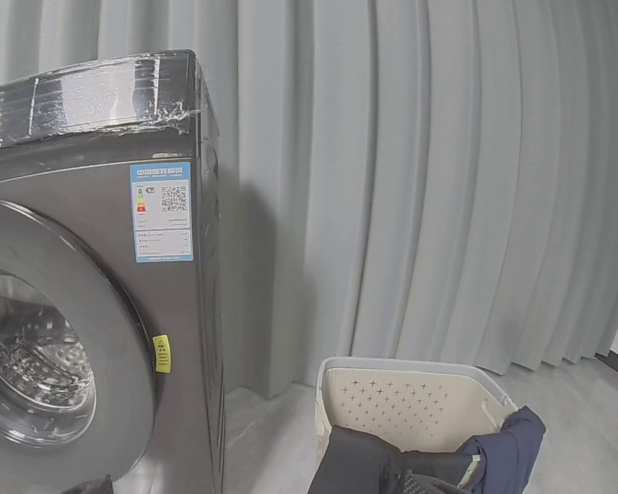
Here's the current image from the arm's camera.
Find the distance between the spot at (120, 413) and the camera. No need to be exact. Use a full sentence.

The distance from the camera to the spot at (120, 413) is 303mm.

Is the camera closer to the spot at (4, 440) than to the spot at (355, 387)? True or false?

true

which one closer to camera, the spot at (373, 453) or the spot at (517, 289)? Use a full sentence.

Between the spot at (373, 453) and the spot at (517, 289), the one that comes first in depth is the spot at (373, 453).

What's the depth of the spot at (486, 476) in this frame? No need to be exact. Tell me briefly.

The depth of the spot at (486, 476) is 363mm.

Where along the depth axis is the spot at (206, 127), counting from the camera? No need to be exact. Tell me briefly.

The depth of the spot at (206, 127) is 382mm.

